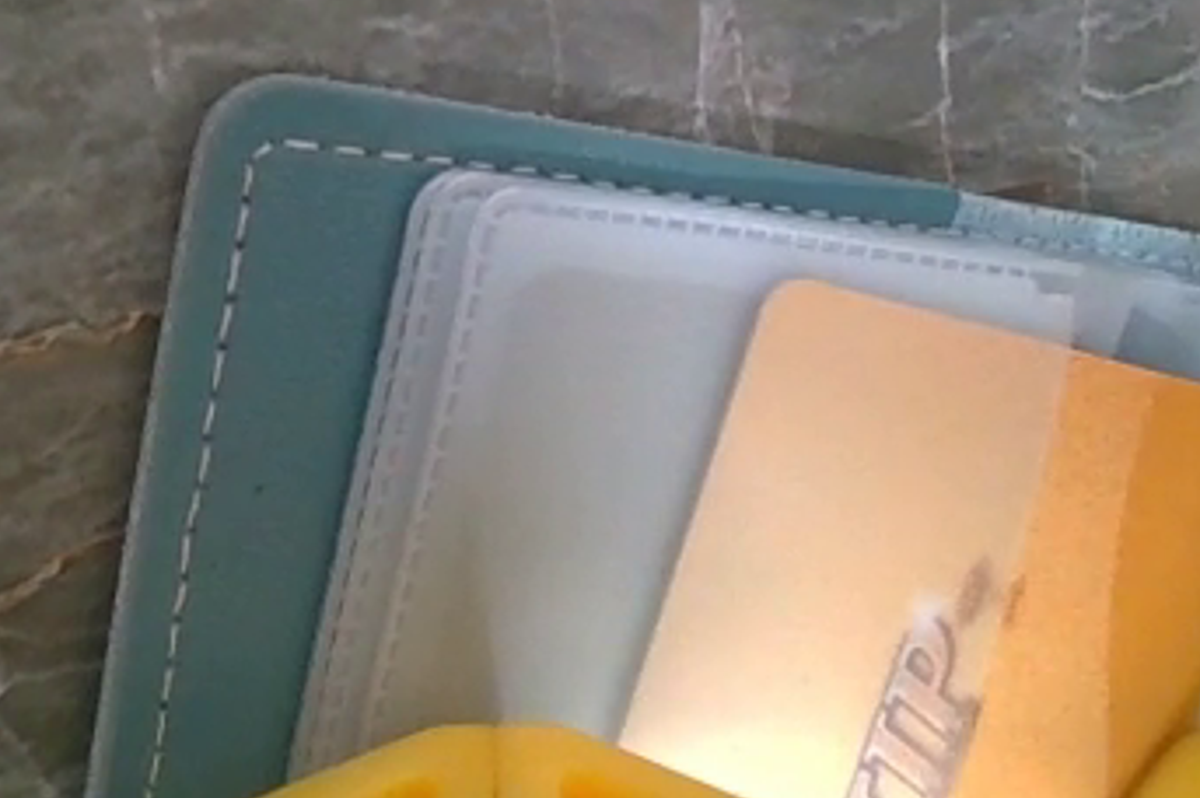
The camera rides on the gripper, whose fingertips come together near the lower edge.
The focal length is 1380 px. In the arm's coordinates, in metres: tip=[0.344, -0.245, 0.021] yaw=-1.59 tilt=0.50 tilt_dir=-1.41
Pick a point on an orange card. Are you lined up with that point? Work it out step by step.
Orange card: pixel (967, 558)
Where the gripper would land: (434, 716)
Offset right in the picture ≈ 0.041 m
Offset up in the picture ≈ 0.008 m
Picture right, in the arm's axes = (cos(yaw), sin(yaw)) = (cos(-1.59), sin(-1.59)) = (-0.019, -1.000)
Picture up, in the arm's axes = (-sin(yaw), cos(yaw)) = (1.000, -0.019)
Move = offset right × picture right + offset up × picture up = 0.041 × (-0.019, -1.000) + 0.008 × (1.000, -0.019) = (0.007, -0.041) m
Target = tip + move = (0.344, -0.245) + (0.007, -0.041) = (0.351, -0.286) m
Distance to move = √(0.007² + (-0.041)²) = 0.042 m
Lined up (within 0.02 m)? 0.042 ≥ 0.02, so no
